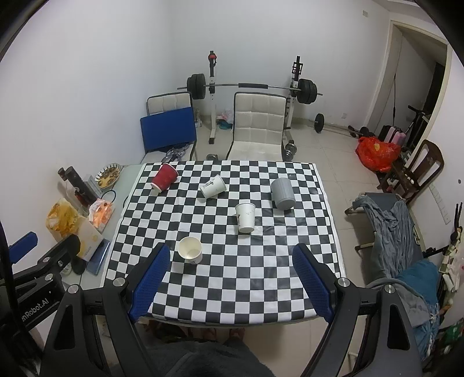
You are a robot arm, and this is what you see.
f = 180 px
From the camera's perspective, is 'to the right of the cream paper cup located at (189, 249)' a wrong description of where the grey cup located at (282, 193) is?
no
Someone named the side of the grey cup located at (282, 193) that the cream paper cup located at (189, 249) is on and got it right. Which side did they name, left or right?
left
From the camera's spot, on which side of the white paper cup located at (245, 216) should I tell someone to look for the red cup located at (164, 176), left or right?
left
